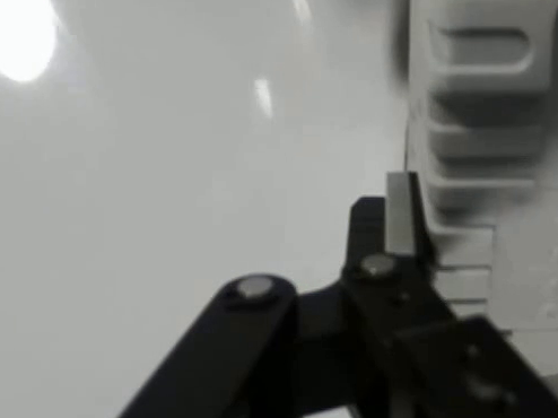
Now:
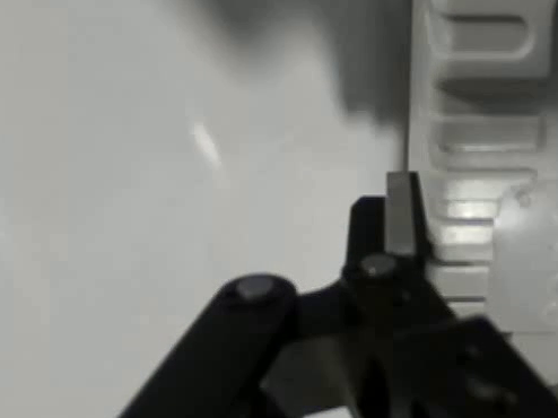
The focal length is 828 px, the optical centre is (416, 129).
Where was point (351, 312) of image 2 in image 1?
on the gripper
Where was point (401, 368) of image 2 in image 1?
on the gripper
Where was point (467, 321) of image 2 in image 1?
on the gripper
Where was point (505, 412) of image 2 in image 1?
on the gripper
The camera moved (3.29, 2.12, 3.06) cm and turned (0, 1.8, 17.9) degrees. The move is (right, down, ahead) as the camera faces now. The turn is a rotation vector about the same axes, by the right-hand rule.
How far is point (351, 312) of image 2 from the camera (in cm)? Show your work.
Same point in image 1: it moves with the camera, so can't triangulate
Depth by eye: about 12.3 cm
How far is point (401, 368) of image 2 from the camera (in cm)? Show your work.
Same point in image 1: it moves with the camera, so can't triangulate
Depth by eye: about 10.0 cm
